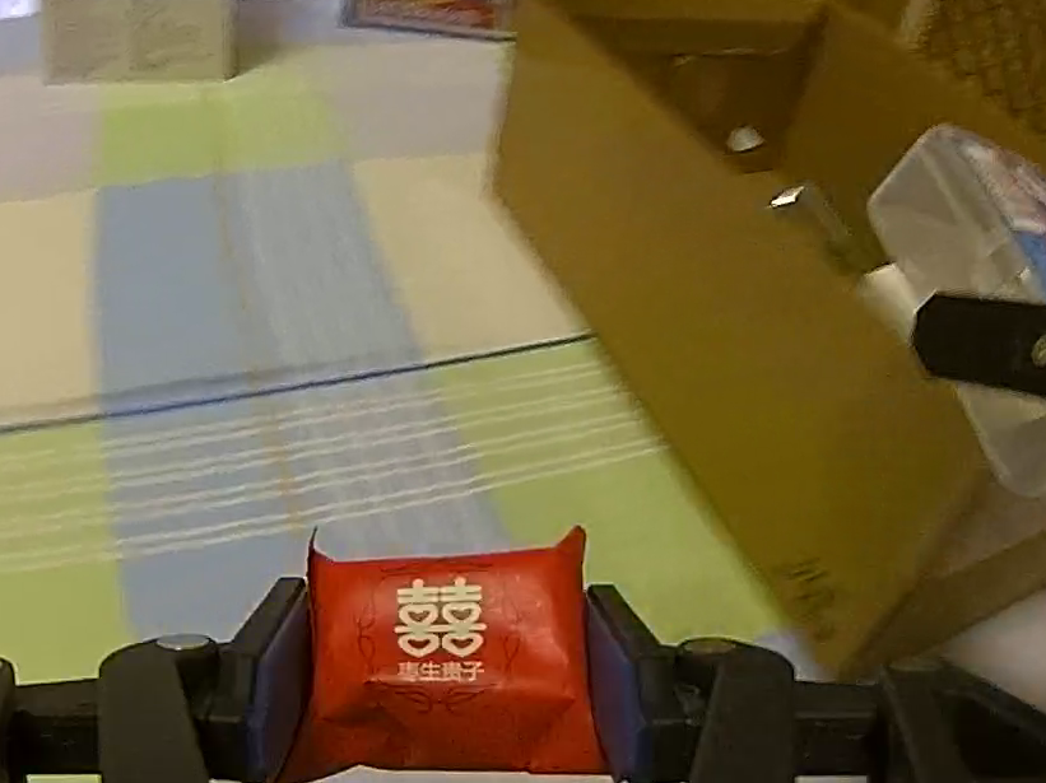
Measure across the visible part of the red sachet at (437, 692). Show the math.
Actual size ≈ 3.1 cm
Endpoints: (431, 558), (441, 769)
Size in pixels = √((441 - 431)² + (769 - 558)²) = 211 px
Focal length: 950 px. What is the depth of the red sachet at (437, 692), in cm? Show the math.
Distance from the camera = focal length · actual size / size in pixels = 950 · 3.1 / 211 = 14.0 cm
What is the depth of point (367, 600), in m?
0.14
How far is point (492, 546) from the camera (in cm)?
34.9
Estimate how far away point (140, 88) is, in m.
0.58
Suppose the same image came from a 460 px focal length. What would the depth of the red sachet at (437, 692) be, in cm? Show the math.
Distance from the camera = focal length · actual size / size in pixels = 460 · 3.1 / 211 = 6.8 cm
